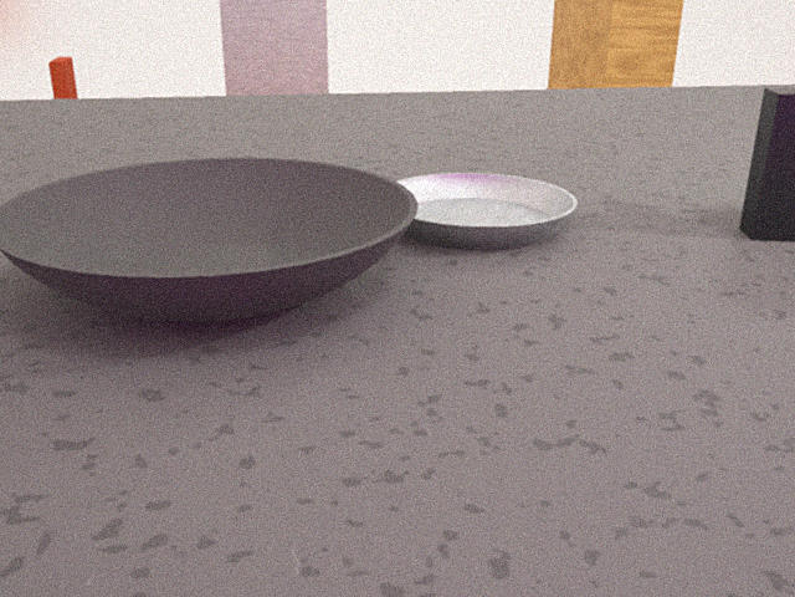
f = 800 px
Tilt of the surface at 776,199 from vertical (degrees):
0
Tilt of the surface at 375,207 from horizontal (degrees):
50
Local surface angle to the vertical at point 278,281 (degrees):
33
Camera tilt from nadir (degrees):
67
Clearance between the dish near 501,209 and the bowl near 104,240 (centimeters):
1.6
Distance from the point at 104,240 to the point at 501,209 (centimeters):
19.8
